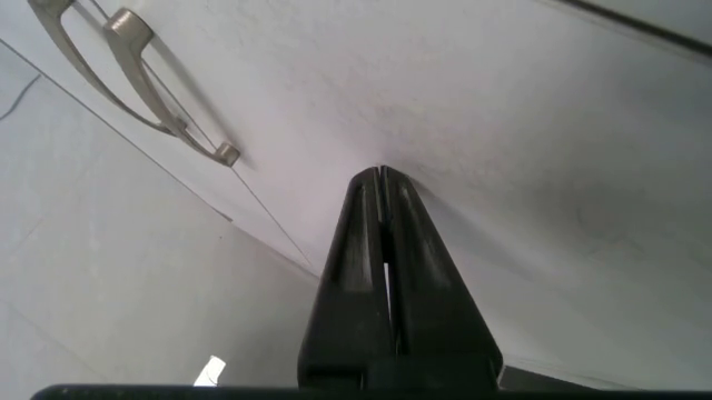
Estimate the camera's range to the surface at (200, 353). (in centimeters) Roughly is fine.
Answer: Approximately 76 cm.
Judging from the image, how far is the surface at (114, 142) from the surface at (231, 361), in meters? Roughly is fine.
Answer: Approximately 0.66 m.
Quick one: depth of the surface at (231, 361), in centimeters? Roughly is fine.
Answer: Approximately 75 cm.
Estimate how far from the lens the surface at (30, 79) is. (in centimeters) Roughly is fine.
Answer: Approximately 106 cm.
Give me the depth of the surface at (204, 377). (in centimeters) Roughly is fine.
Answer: Approximately 75 cm.
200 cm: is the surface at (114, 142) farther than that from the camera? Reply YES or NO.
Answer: NO.
